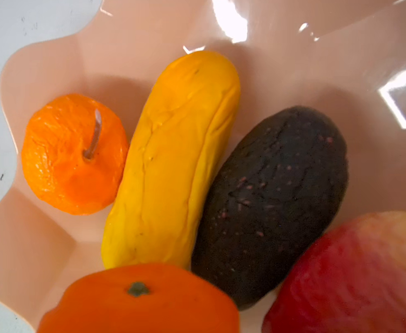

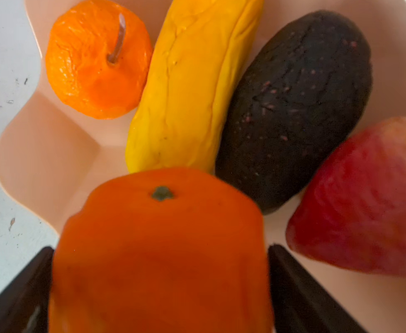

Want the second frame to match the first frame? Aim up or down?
Up
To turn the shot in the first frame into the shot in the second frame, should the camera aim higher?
No
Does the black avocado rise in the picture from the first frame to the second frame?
Yes
